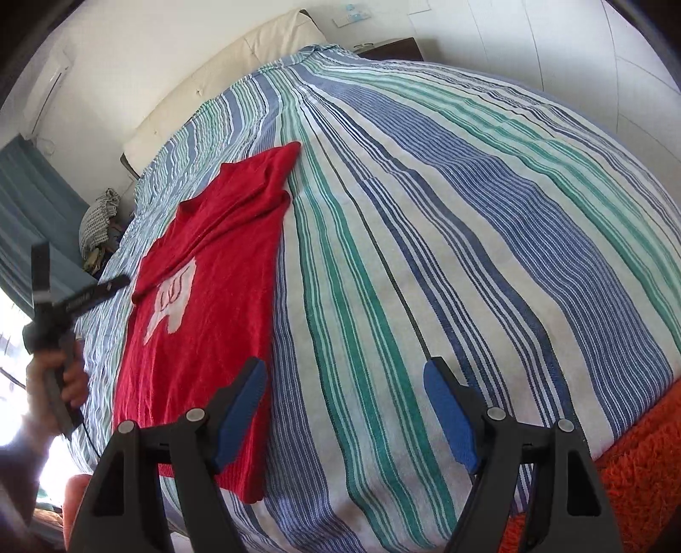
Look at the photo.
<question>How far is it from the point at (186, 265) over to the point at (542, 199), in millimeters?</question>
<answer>About 397 millimeters</answer>
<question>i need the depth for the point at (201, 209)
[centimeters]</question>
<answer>About 41 centimeters</answer>
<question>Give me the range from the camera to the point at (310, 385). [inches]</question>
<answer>About 6 inches</answer>
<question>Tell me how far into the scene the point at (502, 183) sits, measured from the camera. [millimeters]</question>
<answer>About 158 millimeters</answer>
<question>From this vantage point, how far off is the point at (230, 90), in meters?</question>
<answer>About 1.10 meters</answer>
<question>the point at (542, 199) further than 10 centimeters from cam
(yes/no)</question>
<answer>Yes</answer>
